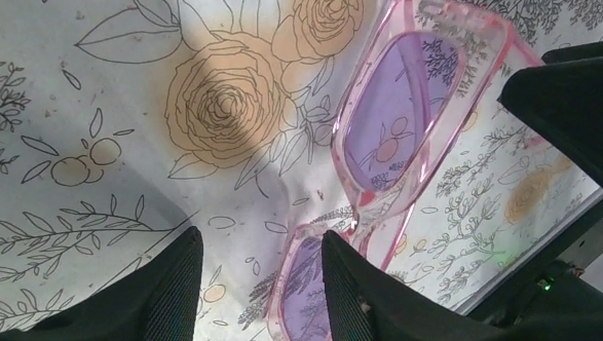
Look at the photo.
depth of the spot at pixel (57, 66)
[cm] Leave out the unit. 10.1
What distance is the spot at pixel (582, 248) from the camera at, in cm? Leave out the unit. 35.9
From this vantage point, how far off is the spot at pixel (149, 273), in cm? Leave out the unit. 9.9
What distance is there between the spot at pixel (386, 29) and the spot at pixel (334, 289), in cm? Leave out the unit. 9.0
Camera-wise, the spot at pixel (28, 186) or the spot at pixel (386, 29), which is closer? spot at pixel (28, 186)
For the spot at pixel (334, 289) and the spot at pixel (507, 173), which is farther from the camera? spot at pixel (507, 173)
